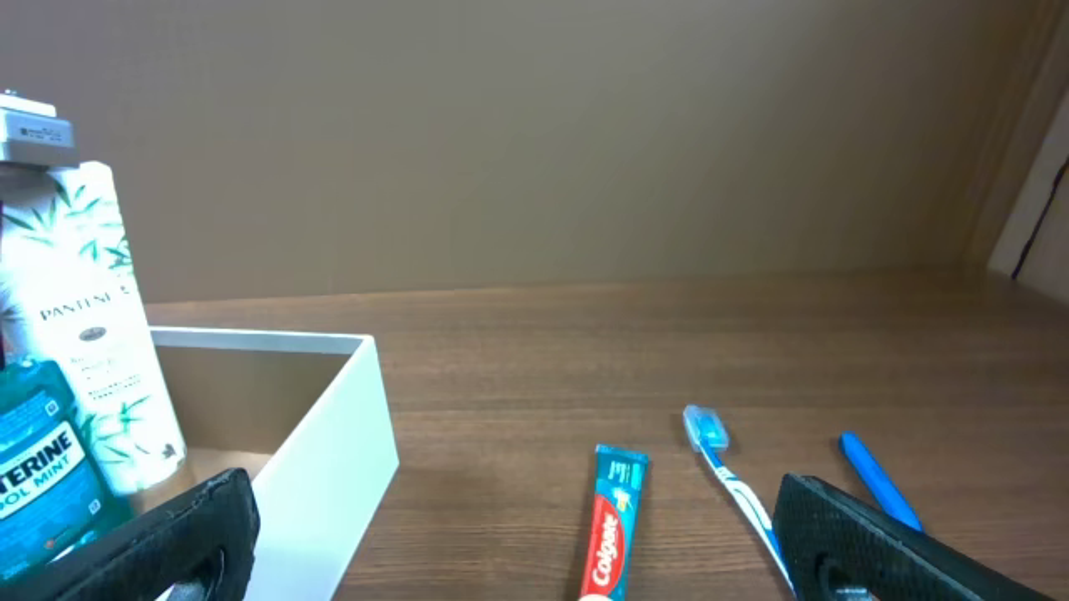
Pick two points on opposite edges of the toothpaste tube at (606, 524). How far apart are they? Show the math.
True size: about 2.4 cm
Opposite edges: (591, 523), (633, 527)
Size in pixels = sqrt((633 - 591)^2 + (527 - 523)^2) = 42 px
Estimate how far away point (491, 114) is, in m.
0.55
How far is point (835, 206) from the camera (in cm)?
60.0
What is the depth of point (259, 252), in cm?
60.9
